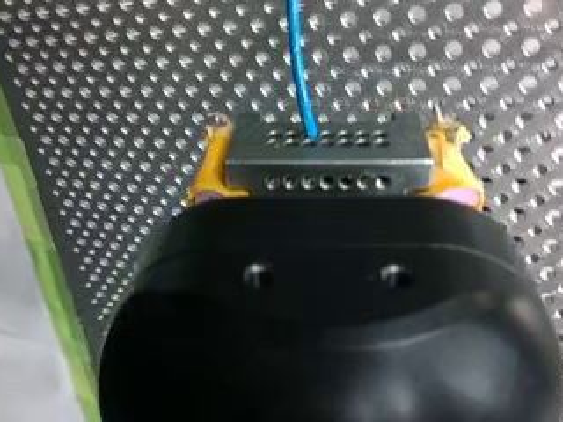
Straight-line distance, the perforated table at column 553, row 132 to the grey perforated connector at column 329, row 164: 22.4 centimeters.
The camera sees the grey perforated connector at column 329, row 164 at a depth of 11.8 centimeters.
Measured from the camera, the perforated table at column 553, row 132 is 28.9 centimeters away.
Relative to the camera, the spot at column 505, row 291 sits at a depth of 7.7 centimeters.
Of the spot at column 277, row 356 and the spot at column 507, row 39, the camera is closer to the spot at column 277, row 356.
